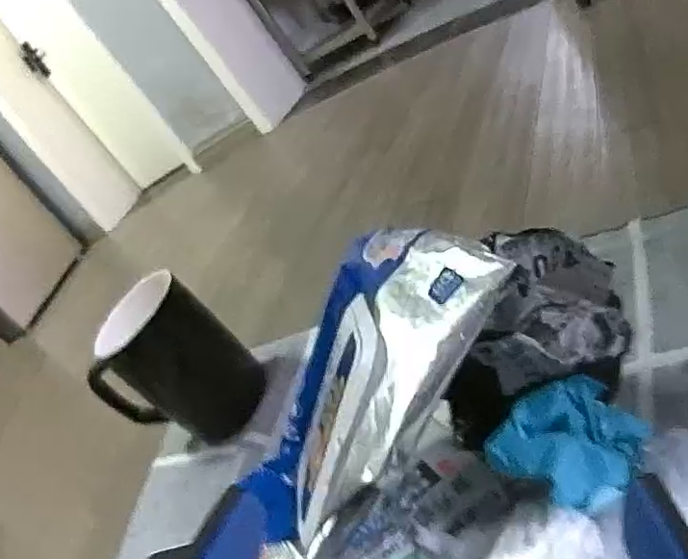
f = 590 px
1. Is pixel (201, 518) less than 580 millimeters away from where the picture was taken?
Yes.
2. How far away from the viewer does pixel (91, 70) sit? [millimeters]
Approximately 2540 millimeters.
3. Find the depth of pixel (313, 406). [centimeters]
Roughly 26.0 centimeters.
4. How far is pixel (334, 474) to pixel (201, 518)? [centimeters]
They're about 23.0 centimeters apart.
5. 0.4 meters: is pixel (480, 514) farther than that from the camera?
No.
